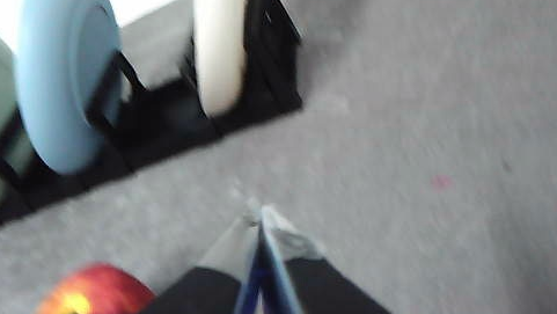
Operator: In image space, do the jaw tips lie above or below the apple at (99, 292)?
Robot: Above.
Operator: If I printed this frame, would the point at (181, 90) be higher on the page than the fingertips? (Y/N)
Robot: Y.
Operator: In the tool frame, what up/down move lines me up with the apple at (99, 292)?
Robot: Down by 0.130 metres.
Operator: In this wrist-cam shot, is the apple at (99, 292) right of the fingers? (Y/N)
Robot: N.
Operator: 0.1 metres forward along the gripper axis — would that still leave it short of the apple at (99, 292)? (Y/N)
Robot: Y.
